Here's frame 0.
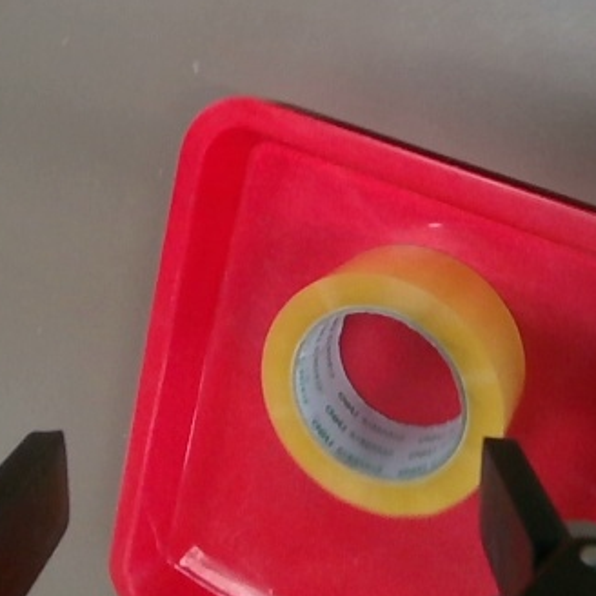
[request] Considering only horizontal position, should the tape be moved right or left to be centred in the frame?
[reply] Left.
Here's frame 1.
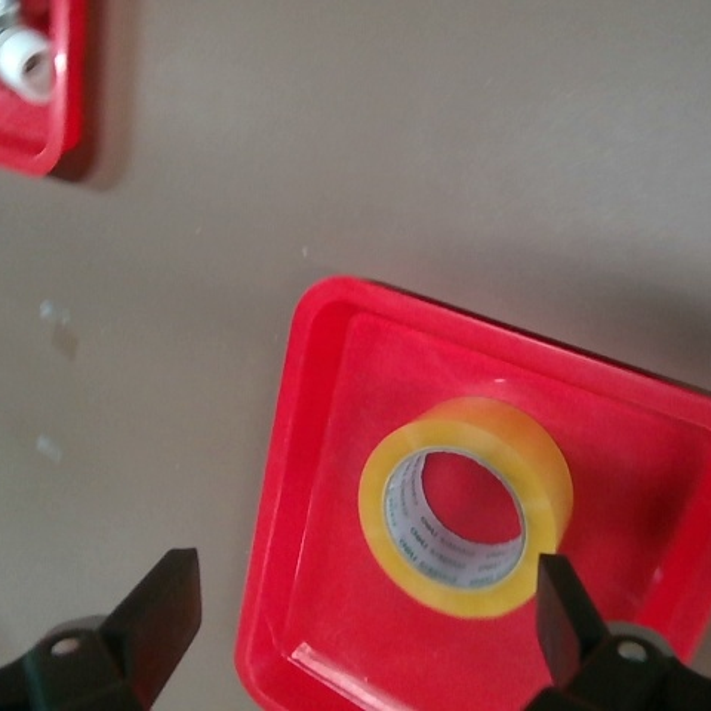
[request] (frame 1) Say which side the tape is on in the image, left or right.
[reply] Right.
